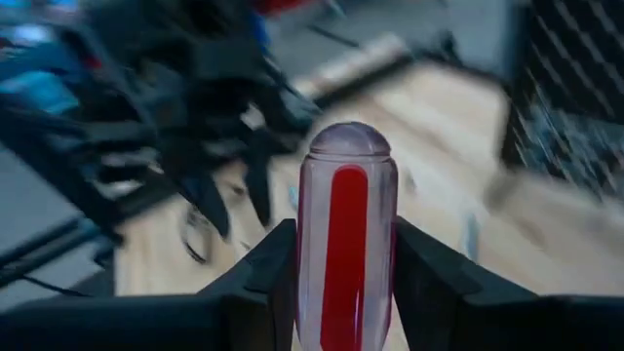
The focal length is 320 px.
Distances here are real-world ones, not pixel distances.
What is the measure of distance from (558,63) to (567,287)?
0.224 m

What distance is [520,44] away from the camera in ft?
1.035

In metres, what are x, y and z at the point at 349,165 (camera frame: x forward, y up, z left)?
(0.081, 0.003, -0.009)

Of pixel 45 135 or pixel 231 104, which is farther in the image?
pixel 45 135

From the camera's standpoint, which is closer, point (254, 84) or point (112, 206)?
point (254, 84)

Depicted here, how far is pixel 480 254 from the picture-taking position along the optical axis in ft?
1.200

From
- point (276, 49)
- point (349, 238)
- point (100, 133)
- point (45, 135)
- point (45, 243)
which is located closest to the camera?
point (349, 238)

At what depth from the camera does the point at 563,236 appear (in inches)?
14.05

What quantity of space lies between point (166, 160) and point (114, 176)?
51mm

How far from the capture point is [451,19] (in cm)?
288.9

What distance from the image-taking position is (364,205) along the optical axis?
0.261ft

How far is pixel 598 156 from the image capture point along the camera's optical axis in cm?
31.9

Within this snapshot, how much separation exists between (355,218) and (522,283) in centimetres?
34.5

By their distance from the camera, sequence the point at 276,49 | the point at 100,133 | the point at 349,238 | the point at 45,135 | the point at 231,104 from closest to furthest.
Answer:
the point at 349,238 < the point at 100,133 < the point at 231,104 < the point at 45,135 < the point at 276,49

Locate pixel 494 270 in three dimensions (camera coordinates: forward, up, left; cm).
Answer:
(34.9, -10.4, -20.2)

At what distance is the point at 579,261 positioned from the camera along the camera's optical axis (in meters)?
0.334

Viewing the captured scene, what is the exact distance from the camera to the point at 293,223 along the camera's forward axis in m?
0.100

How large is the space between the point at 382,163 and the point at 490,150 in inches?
18.52

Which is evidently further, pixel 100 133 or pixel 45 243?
pixel 45 243

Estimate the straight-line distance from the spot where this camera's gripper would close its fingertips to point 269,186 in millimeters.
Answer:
158

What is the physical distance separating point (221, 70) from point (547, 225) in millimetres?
397

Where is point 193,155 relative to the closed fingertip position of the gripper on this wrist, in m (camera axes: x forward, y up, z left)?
(0.123, 0.035, 0.099)

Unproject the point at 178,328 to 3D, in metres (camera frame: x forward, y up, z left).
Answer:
(0.035, -0.017, 0.015)

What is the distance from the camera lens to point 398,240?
0.295 feet

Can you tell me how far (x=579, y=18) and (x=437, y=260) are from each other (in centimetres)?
32.2

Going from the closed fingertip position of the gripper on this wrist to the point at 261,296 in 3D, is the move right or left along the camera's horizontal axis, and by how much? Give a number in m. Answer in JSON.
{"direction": "left", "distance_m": 0.020}

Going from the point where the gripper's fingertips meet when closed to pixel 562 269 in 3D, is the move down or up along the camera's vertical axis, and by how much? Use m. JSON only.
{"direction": "down", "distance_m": 0.079}
